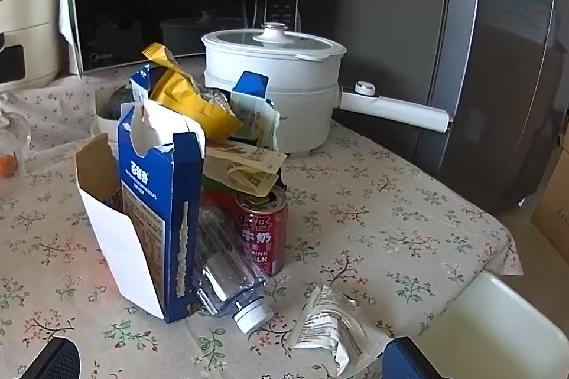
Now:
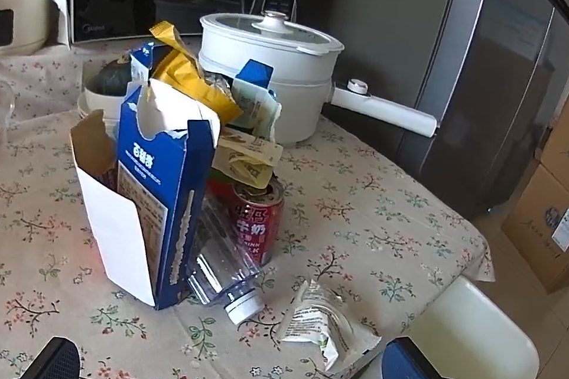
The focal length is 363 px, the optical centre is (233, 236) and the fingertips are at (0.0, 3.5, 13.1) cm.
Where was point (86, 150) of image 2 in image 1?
[92, 173]
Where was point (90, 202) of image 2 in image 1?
[95, 221]
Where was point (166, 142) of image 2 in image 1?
[157, 157]
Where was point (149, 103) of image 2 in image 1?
[144, 122]
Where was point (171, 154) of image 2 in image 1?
[162, 168]
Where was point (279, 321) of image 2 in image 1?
[290, 328]
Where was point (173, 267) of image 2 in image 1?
[178, 279]
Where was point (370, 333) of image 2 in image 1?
[386, 335]
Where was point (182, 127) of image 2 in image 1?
[169, 141]
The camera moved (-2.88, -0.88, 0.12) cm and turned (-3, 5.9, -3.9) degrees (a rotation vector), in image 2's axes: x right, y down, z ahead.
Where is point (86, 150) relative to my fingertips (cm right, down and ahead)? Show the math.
Same point in image 1: (92, 173)
Lens distortion: significant, but it mostly cancels in the depth
With the camera's turn undone = (92, 173) rotated by (3, -5.9, 3.9) degrees = (51, 138)
Disparity in x = 51 - 86 = -35 px
Pixels from centre = 51 - 233 = -182 px
Depth = (focal length * move right - pixels from centre * move ahead) / disparity = (363 * (-2.88) - (-182) * 0.12) / (-35) = (-1045.44 - (-21.84)) / (-35) = -1023.6 / (-35) = 29.2 cm
Right of the camera ~ -12.8 cm
Down from the camera ~ -7.5 cm
From the fingertips = (right, down, depth) - fingertips = (-12.8, -7.5, 29.2) - (0.0, 3.5, 13.1) = (-12.8, -11.0, 16.1) cm
Between the fingers? no
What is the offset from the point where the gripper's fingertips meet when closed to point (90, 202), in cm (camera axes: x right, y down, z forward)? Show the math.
Same point in image 1: (95, 221)
Lens distortion: small
With the camera's turn undone = (95, 221) rotated by (3, -5.9, 3.9) degrees = (52, 190)
Disparity in x = 52 - 90 = -38 px
Pixels from centre = 52 - 233 = -181 px
Depth = (focal length * move right - pixels from centre * move ahead) / disparity = (363 * (-2.88) - (-181) * 0.12) / (-38) = (-1045.44 - (-21.72)) / (-38) = -1023.72 / (-38) = 26.9 cm
Right of the camera ~ -11.2 cm
Down from the camera ~ -2.7 cm
From the fingertips = (right, down, depth) - fingertips = (-11.2, -2.7, 26.9) - (0.0, 3.5, 13.1) = (-11.2, -6.2, 13.8) cm
Between the fingers? no
